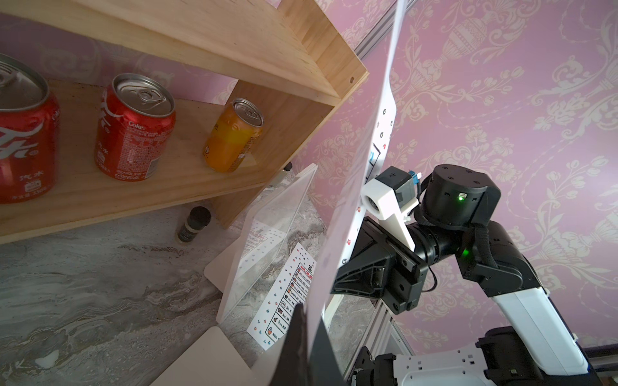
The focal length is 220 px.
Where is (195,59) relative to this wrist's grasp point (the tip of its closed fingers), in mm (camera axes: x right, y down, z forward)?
(-81, -139, 63)

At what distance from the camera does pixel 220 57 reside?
0.549ft

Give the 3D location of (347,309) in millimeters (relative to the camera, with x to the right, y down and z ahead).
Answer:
(135, 372, 719)

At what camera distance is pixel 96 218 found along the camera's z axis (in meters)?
0.24

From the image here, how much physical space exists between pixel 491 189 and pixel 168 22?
33.1cm

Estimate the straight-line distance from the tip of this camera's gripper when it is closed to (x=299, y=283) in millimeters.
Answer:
589

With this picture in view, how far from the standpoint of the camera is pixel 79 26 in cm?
11.1

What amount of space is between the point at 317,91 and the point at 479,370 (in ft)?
1.74

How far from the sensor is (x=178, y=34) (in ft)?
0.47

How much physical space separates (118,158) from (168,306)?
0.997 ft

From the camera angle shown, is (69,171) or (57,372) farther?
(57,372)

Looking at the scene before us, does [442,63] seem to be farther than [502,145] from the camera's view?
Yes

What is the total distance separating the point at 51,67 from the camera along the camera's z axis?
321 mm

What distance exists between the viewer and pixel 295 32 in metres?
0.36

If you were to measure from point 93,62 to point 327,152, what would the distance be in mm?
682

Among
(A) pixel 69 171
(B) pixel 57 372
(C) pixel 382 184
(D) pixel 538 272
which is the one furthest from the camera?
(D) pixel 538 272

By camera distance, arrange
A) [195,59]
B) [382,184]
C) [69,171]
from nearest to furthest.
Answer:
[195,59] < [382,184] < [69,171]

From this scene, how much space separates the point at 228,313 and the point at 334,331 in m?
0.34

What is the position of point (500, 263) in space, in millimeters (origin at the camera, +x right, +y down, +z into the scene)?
(231, 82, 257)

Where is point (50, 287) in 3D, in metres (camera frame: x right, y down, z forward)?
(-0.397, 0.142, 0.334)

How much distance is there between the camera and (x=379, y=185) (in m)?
0.22

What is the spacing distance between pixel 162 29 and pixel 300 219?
2.291ft

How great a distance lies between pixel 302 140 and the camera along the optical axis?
390 mm

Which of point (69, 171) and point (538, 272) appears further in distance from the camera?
point (538, 272)

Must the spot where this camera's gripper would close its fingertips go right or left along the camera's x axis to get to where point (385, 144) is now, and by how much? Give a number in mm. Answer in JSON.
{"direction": "right", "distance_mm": 84}

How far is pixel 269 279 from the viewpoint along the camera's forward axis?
23.19 inches

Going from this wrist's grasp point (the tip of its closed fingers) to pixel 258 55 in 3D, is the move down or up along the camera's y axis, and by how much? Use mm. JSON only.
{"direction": "up", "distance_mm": 174}
